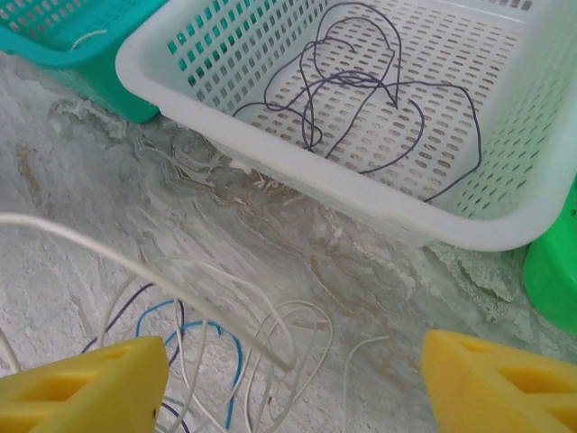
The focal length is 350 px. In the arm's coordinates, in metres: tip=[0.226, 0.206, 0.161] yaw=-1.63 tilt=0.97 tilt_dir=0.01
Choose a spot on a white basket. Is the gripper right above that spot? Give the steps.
White basket: pixel (509, 50)
Where the gripper would land: (317, 391)
Offset right in the picture ≈ 0.199 m
Offset up in the picture ≈ 0.283 m
Picture right, in the arm's axes = (cos(yaw), sin(yaw)) = (cos(-1.63), sin(-1.63)) = (-0.059, -0.998)
Picture up, in the arm's axes = (-sin(yaw), cos(yaw)) = (0.998, -0.059)
Move = offset right × picture right + offset up × picture up = 0.199 × (-0.059, -0.998) + 0.283 × (0.998, -0.059) = (0.271, -0.215) m
Goal = tip + move = (0.226, 0.206) + (0.271, -0.215) = (0.497, -0.009) m
Length of the move = √(0.271² + (-0.215)²) = 0.346 m
Lined up (within 0.02 m)? 0.346 ≥ 0.02, so no
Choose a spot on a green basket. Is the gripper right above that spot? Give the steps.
Green basket: pixel (550, 272)
Where the gripper would land: (317, 391)
Offset right in the picture ≈ 0.108 m
Offset up in the picture ≈ 0.037 m
Picture right, in the arm's axes = (cos(yaw), sin(yaw)) = (cos(-1.63), sin(-1.63)) = (-0.059, -0.998)
Picture up, in the arm's axes = (-sin(yaw), cos(yaw)) = (0.998, -0.059)
Move = offset right × picture right + offset up × picture up = 0.108 × (-0.059, -0.998) + 0.037 × (0.998, -0.059) = (0.031, -0.110) m
Goal = tip + move = (0.226, 0.206) + (0.031, -0.110) = (0.257, 0.096) m
Length of the move = √(0.031² + (-0.110)²) = 0.114 m
Lined up (within 0.02 m)? 0.114 ≥ 0.02, so no
